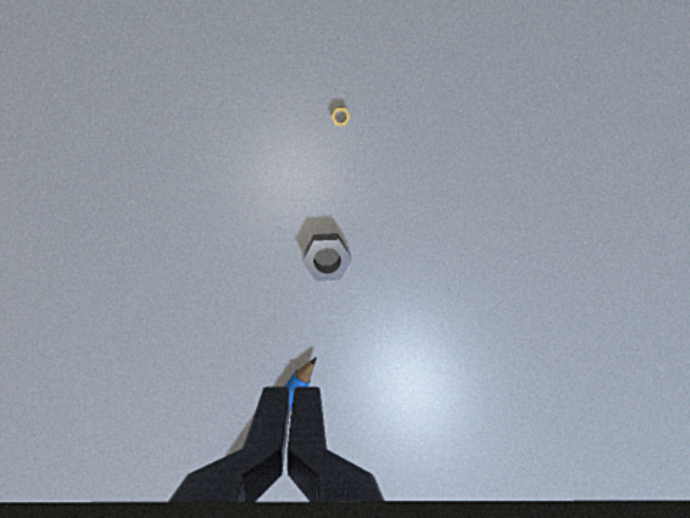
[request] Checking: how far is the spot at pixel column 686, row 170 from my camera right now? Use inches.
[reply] ~13 inches
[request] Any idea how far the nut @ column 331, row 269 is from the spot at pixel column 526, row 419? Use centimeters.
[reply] ~19 centimeters
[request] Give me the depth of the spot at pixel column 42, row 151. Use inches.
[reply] ~11 inches
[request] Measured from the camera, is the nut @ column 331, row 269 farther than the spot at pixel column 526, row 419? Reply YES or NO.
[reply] NO
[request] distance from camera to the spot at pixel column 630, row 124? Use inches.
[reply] ~12 inches
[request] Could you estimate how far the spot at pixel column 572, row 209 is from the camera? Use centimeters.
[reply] ~32 centimeters
